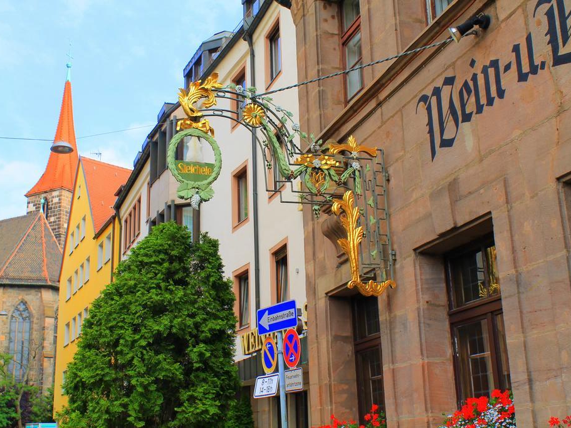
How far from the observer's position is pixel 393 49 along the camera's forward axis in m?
9.43

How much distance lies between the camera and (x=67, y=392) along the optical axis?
14992 millimetres

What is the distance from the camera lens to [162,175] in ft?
87.7

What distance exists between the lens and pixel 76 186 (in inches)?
1871

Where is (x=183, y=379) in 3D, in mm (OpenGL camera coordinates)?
(-1829, -2980, -14359)

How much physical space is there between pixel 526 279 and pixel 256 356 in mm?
11669

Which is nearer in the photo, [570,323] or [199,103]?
[570,323]

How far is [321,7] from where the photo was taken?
39.9ft

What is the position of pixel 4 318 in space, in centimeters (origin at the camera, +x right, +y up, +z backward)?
(-2219, -820, -6267)

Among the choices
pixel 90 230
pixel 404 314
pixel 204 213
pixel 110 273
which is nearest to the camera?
pixel 404 314

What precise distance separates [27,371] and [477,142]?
61159 millimetres

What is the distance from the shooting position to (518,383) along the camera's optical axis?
6.62m

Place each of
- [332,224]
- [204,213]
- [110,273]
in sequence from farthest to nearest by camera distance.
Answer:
[110,273] → [204,213] → [332,224]

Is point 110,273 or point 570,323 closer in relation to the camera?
point 570,323

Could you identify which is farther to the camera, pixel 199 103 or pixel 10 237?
pixel 10 237

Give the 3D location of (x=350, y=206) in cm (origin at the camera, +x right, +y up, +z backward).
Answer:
(76, 9, -936)

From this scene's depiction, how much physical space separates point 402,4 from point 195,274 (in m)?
7.87

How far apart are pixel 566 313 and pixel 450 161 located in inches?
87.8

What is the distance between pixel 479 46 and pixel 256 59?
13193 mm

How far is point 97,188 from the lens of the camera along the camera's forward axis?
45.0m

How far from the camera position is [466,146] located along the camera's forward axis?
7630mm

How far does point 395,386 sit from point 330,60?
5.33 meters

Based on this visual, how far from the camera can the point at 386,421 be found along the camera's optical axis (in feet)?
29.8
